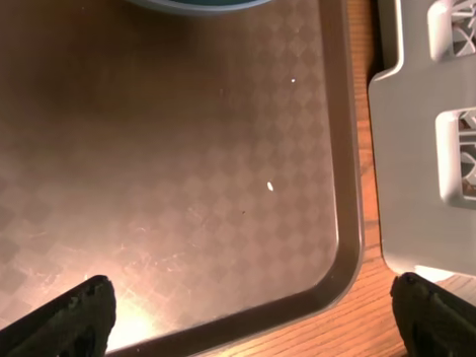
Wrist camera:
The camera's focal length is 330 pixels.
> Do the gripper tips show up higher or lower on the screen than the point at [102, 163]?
lower
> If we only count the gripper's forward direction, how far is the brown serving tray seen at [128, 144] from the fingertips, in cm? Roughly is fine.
11 cm
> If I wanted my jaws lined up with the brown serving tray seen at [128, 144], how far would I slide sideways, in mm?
left 73 mm
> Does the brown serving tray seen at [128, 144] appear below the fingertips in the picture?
no
